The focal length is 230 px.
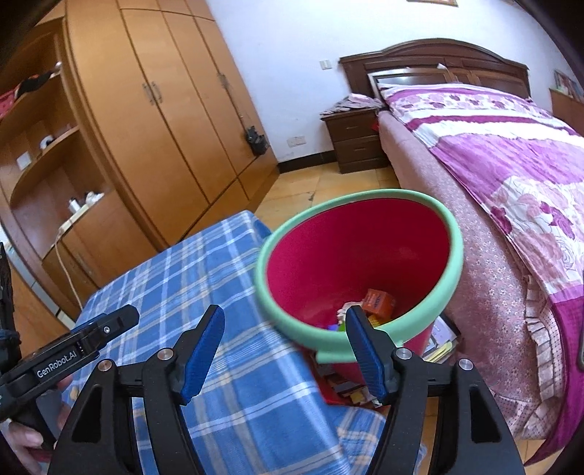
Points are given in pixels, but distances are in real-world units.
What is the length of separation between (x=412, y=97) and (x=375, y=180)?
72.1 cm

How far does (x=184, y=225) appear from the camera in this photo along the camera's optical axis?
3.542 feet

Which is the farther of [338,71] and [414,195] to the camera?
[338,71]

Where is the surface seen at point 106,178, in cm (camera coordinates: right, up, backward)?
(-80.3, 31.9, -72.5)

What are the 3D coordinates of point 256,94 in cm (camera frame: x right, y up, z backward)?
(-28.6, 147.4, -175.7)

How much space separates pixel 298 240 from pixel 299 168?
2034 millimetres

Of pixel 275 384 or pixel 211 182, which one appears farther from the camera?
pixel 211 182

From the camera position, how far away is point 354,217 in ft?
1.145

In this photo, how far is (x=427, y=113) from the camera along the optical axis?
935mm

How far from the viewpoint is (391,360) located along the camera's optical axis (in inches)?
2.75

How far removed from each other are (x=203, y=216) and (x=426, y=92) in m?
1.803

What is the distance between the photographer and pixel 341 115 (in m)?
1.460

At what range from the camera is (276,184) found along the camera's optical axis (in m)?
2.104

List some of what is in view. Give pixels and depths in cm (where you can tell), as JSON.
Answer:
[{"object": "purple floral cover", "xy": [511, 164]}, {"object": "orange box", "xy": [377, 301], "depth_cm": 38.9}]

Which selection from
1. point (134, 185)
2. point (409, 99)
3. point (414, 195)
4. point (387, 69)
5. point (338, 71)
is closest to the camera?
point (414, 195)

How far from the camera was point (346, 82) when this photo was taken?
1.518 metres

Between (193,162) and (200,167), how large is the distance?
0.203 ft

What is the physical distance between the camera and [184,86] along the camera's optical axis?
1.022 m
